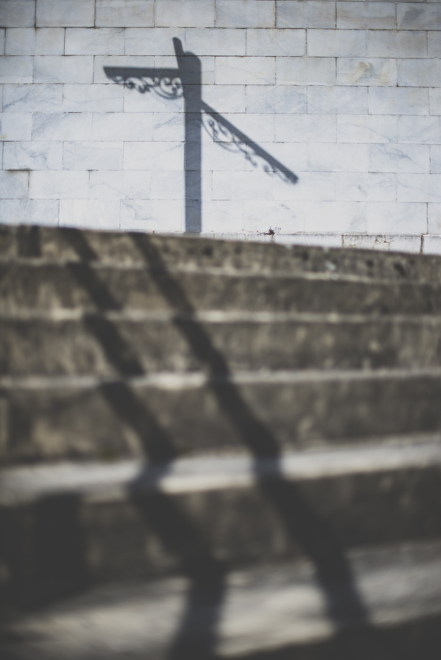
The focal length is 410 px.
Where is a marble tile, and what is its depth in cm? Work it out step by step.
Pixel: (396, 217)
Endpoints: (366, 217), (426, 218)
Size in the image = sqrt((426 - 366)^2 + (218 - 217)^2) = 60 px
Real size ≈ 59.8 cm
Depth = focal length * real size / size in the image = 410 * 59.8 / 60 = 408.6 cm
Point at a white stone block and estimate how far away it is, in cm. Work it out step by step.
Pixel: (383, 242)
Endpoints: (342, 240), (421, 243)
Size in the image = sqrt((421 - 342)^2 + (243 - 240)^2) = 79 px
Real size ≈ 77.3 cm
Depth = focal length * real size / size in the image = 410 * 77.3 / 79 = 401.2 cm
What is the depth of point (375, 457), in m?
1.440
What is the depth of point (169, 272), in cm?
144.8
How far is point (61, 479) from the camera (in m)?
1.336
